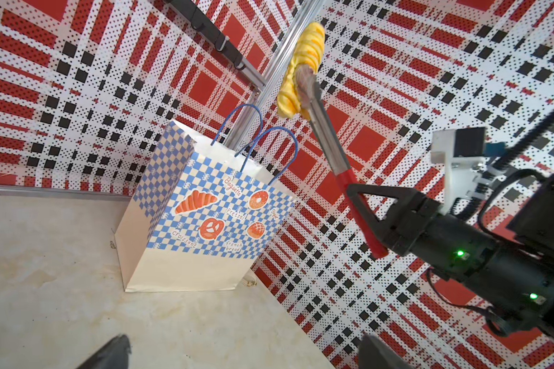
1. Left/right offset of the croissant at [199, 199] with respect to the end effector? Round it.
The TCP must translate sideways to align with the croissant at [199, 199], by 0.07 m left.
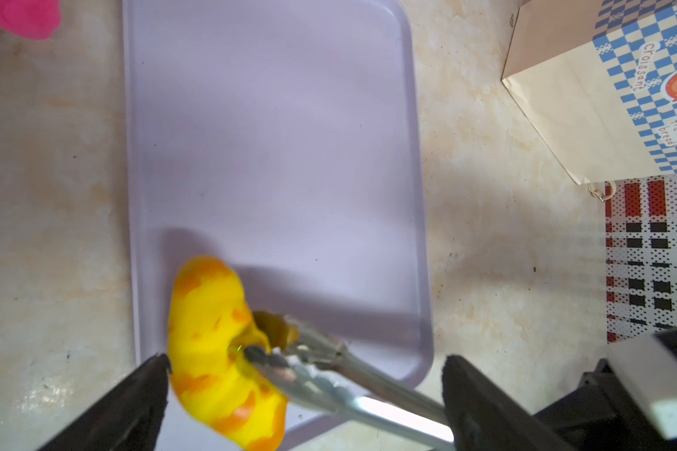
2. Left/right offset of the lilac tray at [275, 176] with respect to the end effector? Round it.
The TCP must translate sideways to align with the lilac tray at [275, 176], by 0.02 m left.
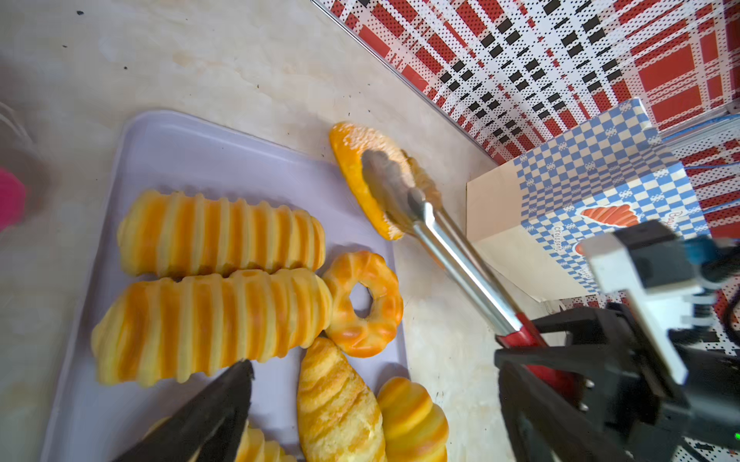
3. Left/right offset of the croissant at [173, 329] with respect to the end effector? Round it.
The TCP must translate sideways to align with the croissant at [173, 329], by 0.12 m left.
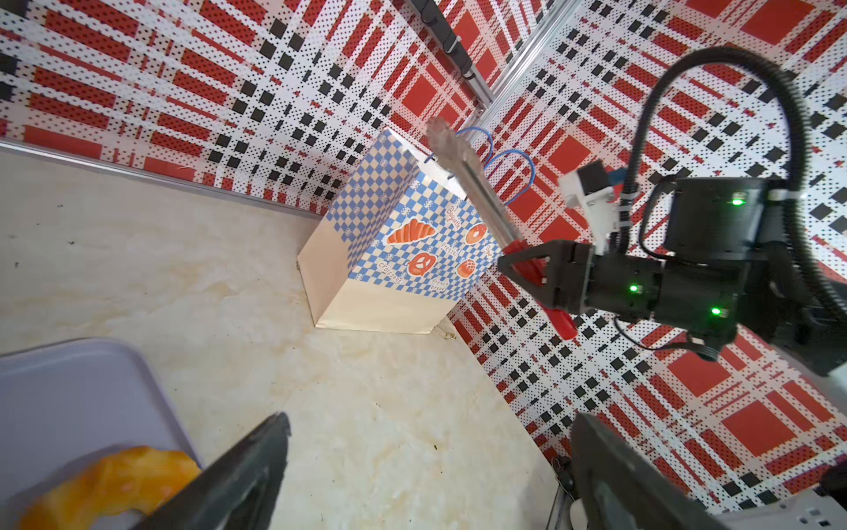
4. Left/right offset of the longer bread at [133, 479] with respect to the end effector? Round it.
The TCP must translate sideways to align with the longer bread at [133, 479], by 0.21 m left.
